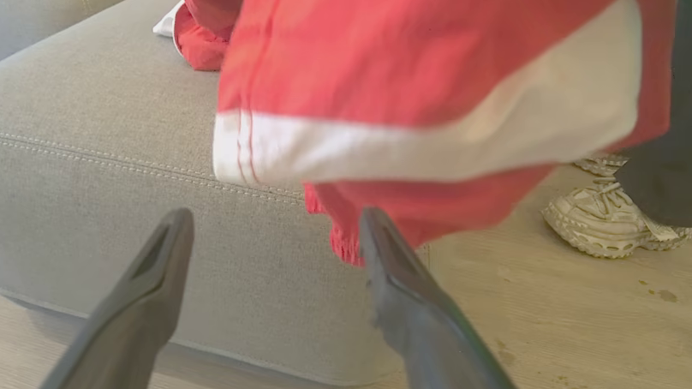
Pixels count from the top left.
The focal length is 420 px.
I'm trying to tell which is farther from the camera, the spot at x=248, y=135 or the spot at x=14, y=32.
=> The spot at x=14, y=32
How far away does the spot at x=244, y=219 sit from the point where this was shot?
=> ~368 millimeters
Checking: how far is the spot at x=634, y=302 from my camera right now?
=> ~850 millimeters
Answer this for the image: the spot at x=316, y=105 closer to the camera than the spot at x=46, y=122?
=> Yes
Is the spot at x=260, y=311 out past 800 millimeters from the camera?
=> No
